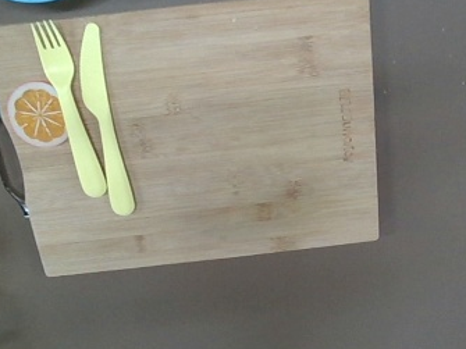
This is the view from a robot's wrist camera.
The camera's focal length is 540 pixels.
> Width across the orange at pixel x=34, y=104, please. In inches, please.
roughly 1.8 inches
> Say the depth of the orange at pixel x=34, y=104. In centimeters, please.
roughly 46.1 centimeters
